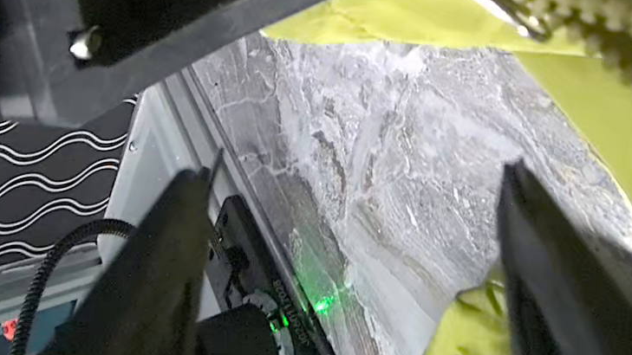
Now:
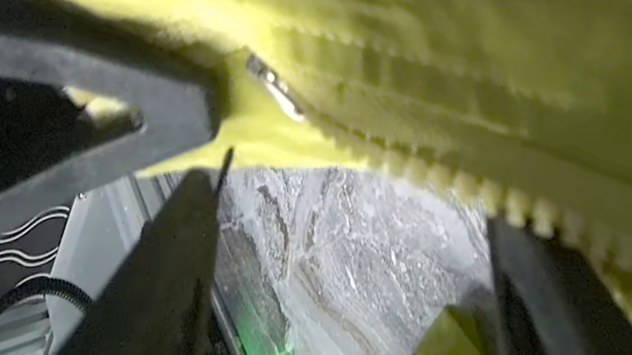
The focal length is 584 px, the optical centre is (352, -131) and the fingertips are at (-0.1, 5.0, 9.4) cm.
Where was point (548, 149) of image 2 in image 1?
out of view
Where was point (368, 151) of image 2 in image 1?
out of view
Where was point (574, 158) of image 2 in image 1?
out of view
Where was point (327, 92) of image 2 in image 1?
out of view
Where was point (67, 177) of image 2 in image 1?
[214, 26]
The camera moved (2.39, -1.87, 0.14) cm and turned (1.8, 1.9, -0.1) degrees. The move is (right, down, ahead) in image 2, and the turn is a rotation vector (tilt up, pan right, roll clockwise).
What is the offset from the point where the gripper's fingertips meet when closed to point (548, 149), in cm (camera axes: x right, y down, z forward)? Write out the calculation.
Match in image 1: out of view, so can't triangulate
Depth ≈ 8.2 cm
Right of the camera ≈ 2.8 cm
Down from the camera ≈ 3.7 cm
Offset = (right, down, depth) - fingertips = (2.8, 3.7, 8.2) - (-0.1, 5.0, 9.4) = (2.9, -1.3, -1.2) cm
Between the fingers? maybe
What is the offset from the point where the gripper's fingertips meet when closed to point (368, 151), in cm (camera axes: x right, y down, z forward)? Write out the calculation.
Match in image 1: out of view, so can't triangulate
Depth ≈ 8.5 cm
Right of the camera ≈ 0.2 cm
Down from the camera ≈ 3.9 cm
Offset = (right, down, depth) - fingertips = (0.2, 3.9, 8.5) - (-0.1, 5.0, 9.4) = (0.3, -1.1, -0.9) cm
Between the fingers? maybe
